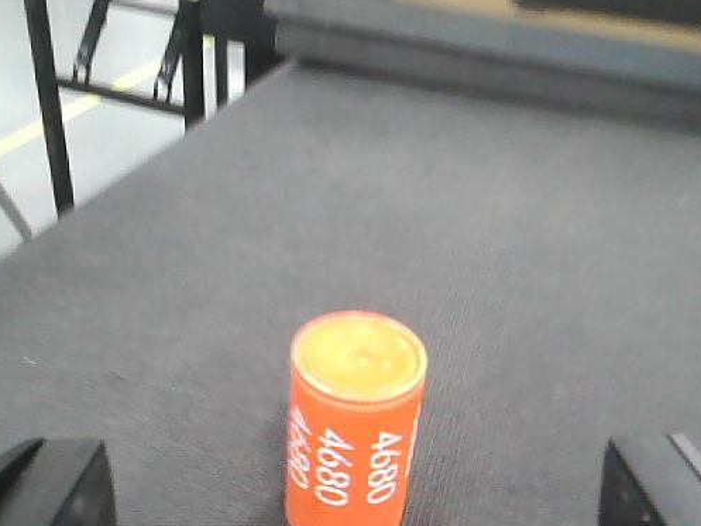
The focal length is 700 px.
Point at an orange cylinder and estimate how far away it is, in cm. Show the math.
Location: (357, 361)
Edges: (287, 432), (413, 437)
Apparent size = √((413 - 287)² + (437 - 432)²) = 126 px
Physical size ≈ 4.4 cm
Distance = focal length × physical size / apparent size = 700 × 4.4 / 126 = 24.4 cm
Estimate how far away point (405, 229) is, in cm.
48.0
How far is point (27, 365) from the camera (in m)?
0.344
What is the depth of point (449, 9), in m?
0.687
